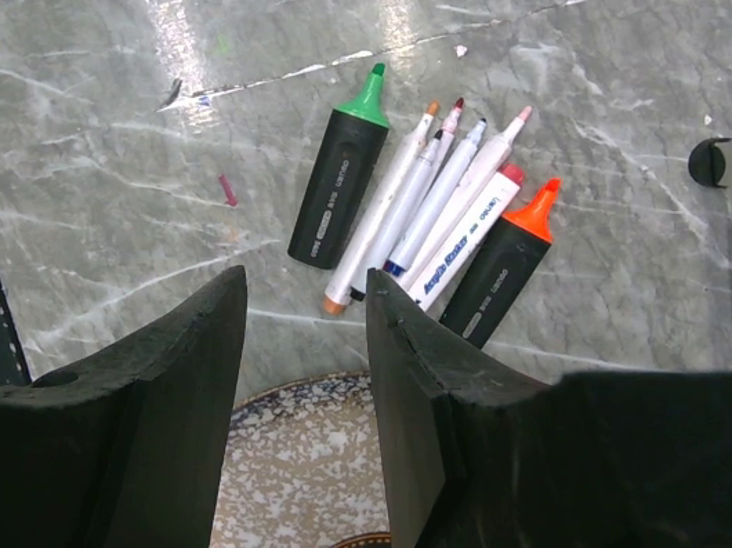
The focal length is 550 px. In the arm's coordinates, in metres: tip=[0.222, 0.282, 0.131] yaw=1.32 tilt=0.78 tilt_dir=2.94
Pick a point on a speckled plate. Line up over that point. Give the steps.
Speckled plate: pixel (301, 485)
Where the gripper would land: (325, 231)
Error right in the picture ≈ -0.013 m
Error up in the picture ≈ -0.132 m
Picture right, in the arm's axes = (cos(yaw), sin(yaw)) = (cos(1.32), sin(1.32)) = (0.248, 0.969)
Picture up, in the arm's axes = (-sin(yaw), cos(yaw)) = (-0.969, 0.248)
Move = error right × picture right + error up × picture up = -0.013 × (0.248, 0.969) + (-0.132) × (-0.969, 0.248) = (0.125, -0.045) m
New position = tip + move = (0.222, 0.282) + (0.125, -0.045) = (0.347, 0.237) m
Distance to move = √(0.125² + (-0.045)²) = 0.133 m
Lined up to begin with (within 0.02 m)? 0.133 ≥ 0.02, so no
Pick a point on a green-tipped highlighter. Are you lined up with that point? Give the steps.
Green-tipped highlighter: pixel (357, 130)
Where the gripper would land: (325, 231)
Error right in the picture ≈ 0.014 m
Error up in the picture ≈ 0.046 m
Picture right, in the arm's axes = (cos(yaw), sin(yaw)) = (cos(1.32), sin(1.32)) = (0.248, 0.969)
Picture up, in the arm's axes = (-sin(yaw), cos(yaw)) = (-0.969, 0.248)
Move = error right × picture right + error up × picture up = 0.014 × (0.248, 0.969) + 0.046 × (-0.969, 0.248) = (-0.041, 0.025) m
New position = tip + move = (0.222, 0.282) + (-0.041, 0.025) = (0.181, 0.307) m
Distance to move = √((-0.041)² + 0.025²) = 0.048 m
Lined up (within 0.02 m)? 0.048 ≥ 0.02, so no
